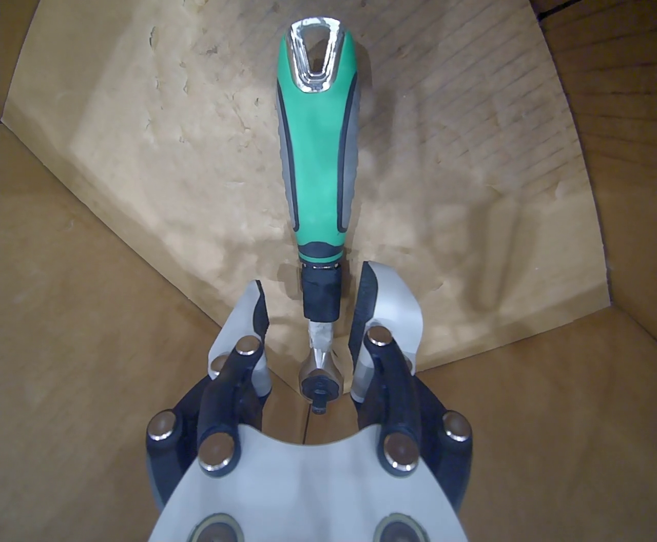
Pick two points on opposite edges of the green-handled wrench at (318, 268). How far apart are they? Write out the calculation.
True size ≈ 18.9 cm
Edges: (318, 17), (318, 412)
Apparent size = 412 - 17 = 395 px
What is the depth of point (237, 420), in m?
0.067
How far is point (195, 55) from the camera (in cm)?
9.6
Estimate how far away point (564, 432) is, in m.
0.102
